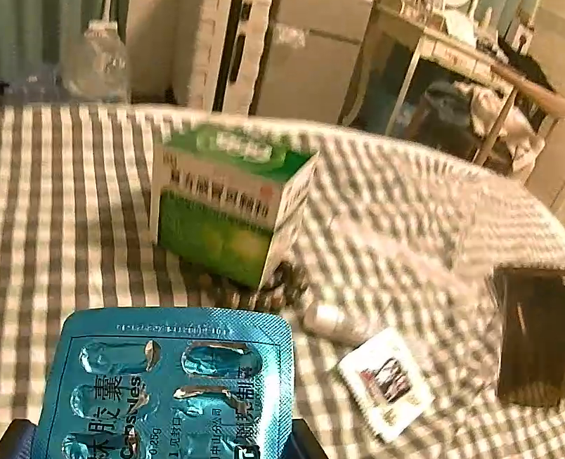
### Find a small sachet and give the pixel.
(385, 384)

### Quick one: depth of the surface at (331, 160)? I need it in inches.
16.9

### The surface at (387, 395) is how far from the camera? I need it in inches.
10.6

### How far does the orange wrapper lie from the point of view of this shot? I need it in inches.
No orange wrapper in this image.

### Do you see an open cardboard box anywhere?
No.

